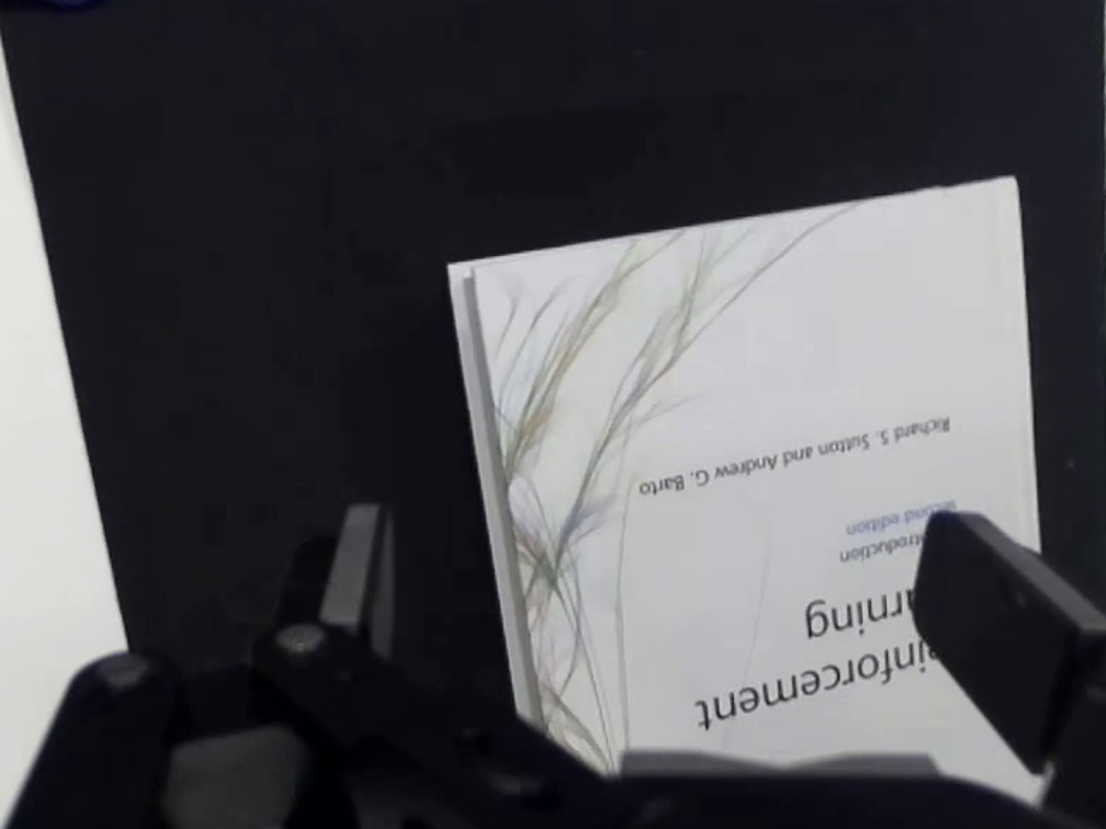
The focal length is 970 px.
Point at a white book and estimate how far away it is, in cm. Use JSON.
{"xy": [748, 377], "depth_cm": 29.5}
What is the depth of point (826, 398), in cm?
30.3
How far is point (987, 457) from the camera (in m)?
0.321
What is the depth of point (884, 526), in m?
0.314
